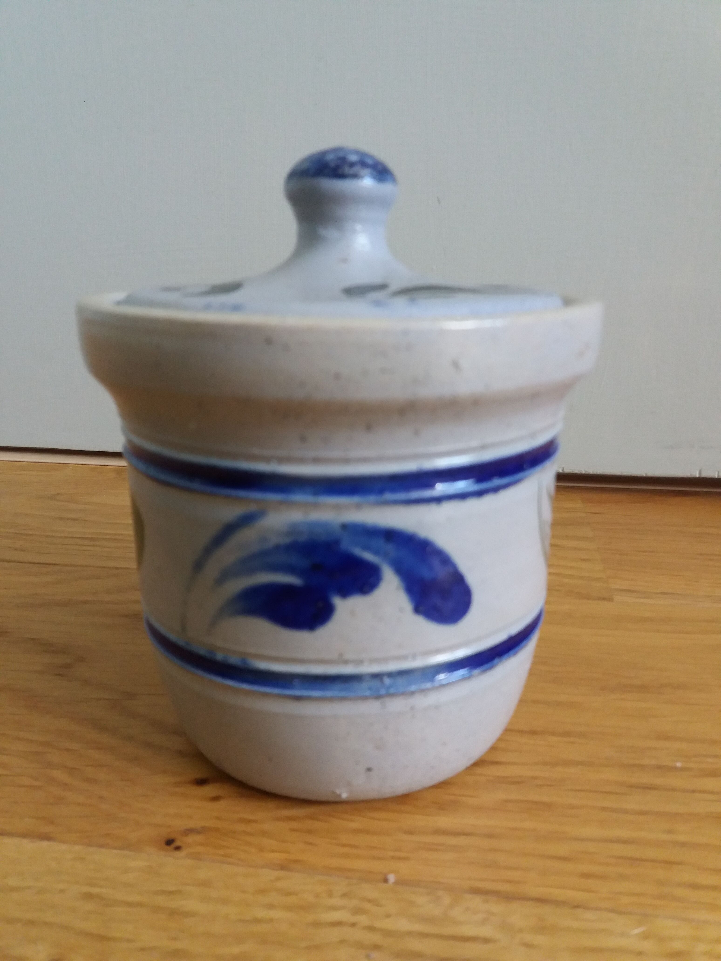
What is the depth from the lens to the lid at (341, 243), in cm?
17.1
